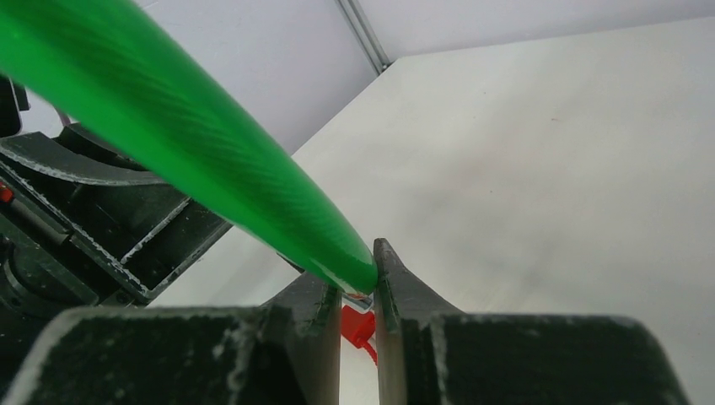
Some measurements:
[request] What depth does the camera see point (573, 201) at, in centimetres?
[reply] ~30.6 cm
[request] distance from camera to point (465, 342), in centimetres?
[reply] ~3.3 cm
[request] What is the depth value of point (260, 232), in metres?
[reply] ~0.068 m
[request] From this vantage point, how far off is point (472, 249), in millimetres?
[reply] ~325 mm
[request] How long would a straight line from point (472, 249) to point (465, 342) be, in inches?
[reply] ~12.1 in
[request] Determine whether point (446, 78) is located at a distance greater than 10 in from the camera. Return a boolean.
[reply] True
